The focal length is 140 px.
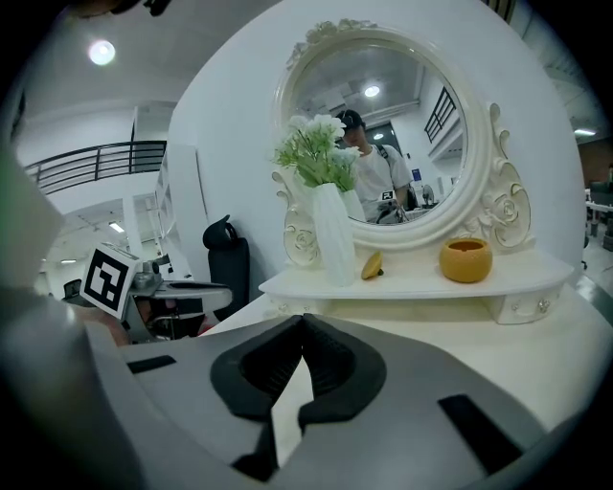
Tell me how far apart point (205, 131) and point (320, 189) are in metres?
1.27

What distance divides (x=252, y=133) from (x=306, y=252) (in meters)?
0.62

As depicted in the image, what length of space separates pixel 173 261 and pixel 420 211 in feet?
6.98

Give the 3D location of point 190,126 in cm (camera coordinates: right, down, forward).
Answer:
(-122.0, -122.2, 102.6)

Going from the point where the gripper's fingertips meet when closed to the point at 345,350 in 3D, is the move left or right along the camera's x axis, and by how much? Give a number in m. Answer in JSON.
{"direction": "right", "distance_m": 0.027}

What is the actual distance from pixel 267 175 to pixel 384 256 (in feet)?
1.77

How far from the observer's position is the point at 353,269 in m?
0.29

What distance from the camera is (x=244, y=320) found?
15.47 inches

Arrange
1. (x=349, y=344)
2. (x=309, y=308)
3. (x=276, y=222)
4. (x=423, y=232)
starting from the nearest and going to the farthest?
(x=349, y=344), (x=423, y=232), (x=309, y=308), (x=276, y=222)

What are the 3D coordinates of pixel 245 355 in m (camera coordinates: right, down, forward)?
(-0.028, 0.052, 0.054)

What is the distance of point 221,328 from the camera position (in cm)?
36.3

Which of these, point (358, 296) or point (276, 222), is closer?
point (358, 296)

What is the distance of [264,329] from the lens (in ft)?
0.27

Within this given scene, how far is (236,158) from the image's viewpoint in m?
0.67

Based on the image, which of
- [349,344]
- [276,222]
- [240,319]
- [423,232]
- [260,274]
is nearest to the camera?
[349,344]

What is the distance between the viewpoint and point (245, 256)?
0.62 m

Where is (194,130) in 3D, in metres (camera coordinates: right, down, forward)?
(-1.050, -1.061, 0.957)

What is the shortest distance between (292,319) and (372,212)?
358 millimetres

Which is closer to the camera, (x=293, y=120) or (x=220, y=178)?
(x=293, y=120)

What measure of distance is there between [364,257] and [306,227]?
17.8 cm

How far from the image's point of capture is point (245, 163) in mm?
637

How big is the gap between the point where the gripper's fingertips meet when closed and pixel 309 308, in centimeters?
24.6

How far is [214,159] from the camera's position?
2.652 feet

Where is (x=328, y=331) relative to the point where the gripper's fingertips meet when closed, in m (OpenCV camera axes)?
(0.020, 0.001, -0.028)

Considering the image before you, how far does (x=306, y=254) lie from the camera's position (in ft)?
1.39

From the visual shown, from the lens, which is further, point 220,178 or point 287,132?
point 220,178

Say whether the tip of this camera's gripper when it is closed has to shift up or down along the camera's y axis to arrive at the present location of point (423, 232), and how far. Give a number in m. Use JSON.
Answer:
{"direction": "up", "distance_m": 0.075}
